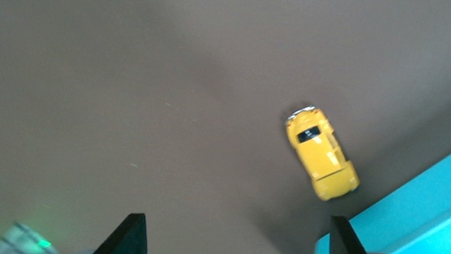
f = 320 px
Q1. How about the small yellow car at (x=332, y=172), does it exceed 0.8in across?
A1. yes

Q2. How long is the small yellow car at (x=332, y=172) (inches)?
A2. around 4.2in

